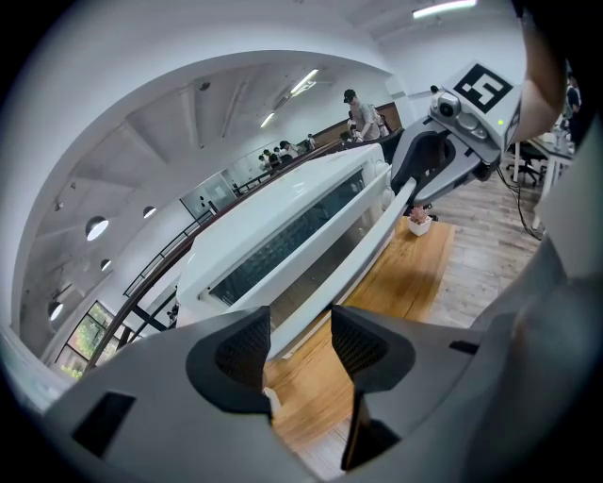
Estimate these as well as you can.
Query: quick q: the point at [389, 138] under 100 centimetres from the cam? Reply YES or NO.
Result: YES
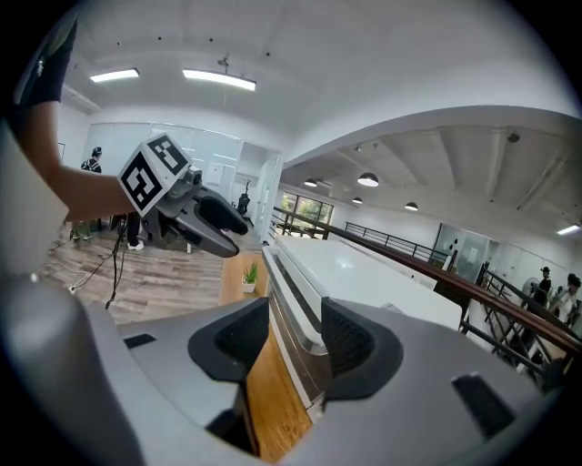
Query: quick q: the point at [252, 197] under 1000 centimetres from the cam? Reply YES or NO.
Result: YES
